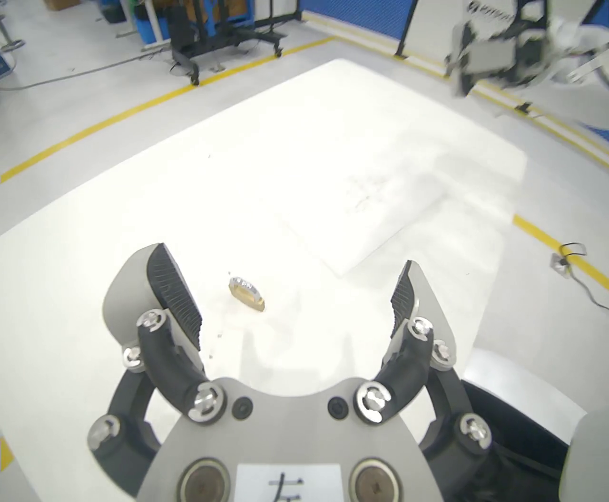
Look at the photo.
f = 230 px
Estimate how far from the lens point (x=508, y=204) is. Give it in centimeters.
approx. 43.2 cm
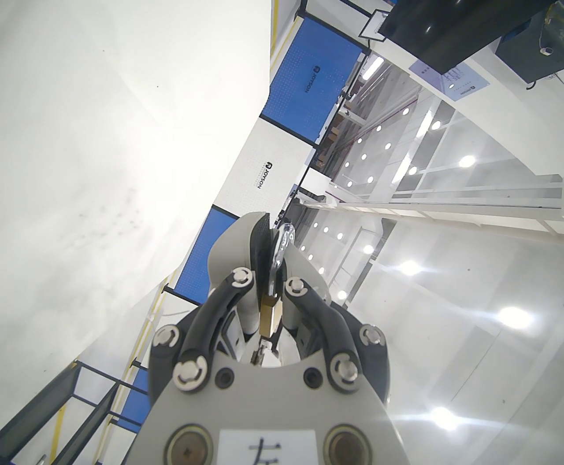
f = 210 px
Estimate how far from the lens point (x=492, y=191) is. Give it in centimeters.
approx. 573.5 cm
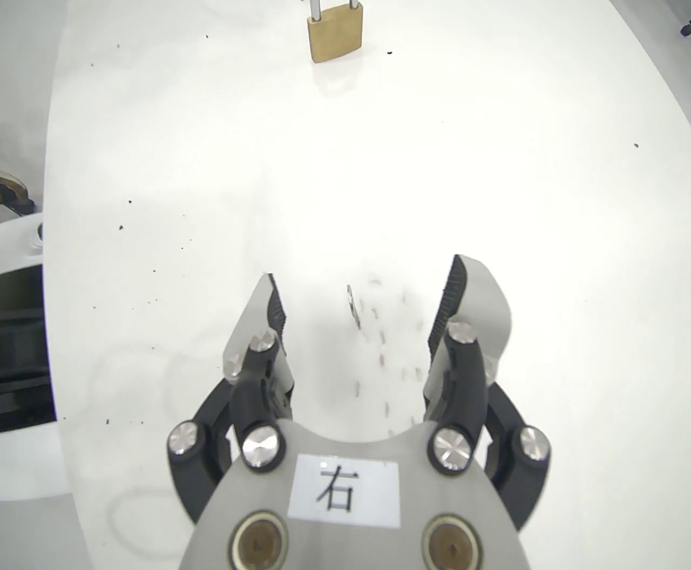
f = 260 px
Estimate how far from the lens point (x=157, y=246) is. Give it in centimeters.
approx. 17.8 cm
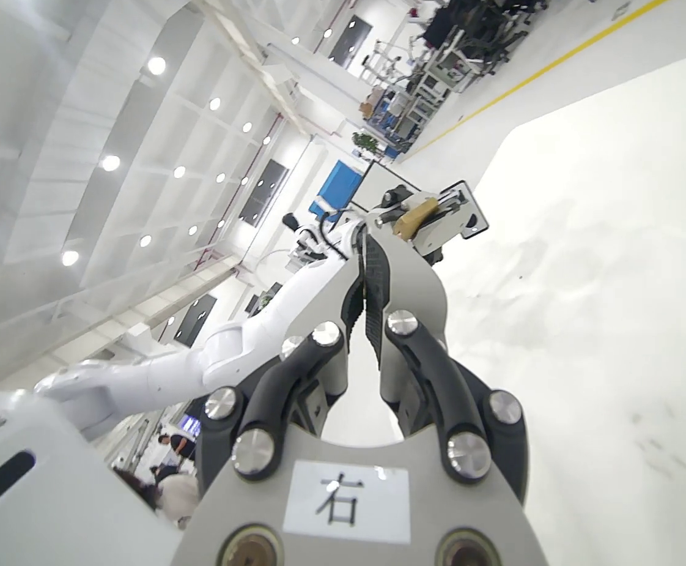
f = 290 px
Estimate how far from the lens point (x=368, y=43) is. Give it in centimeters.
approx. 524.4 cm
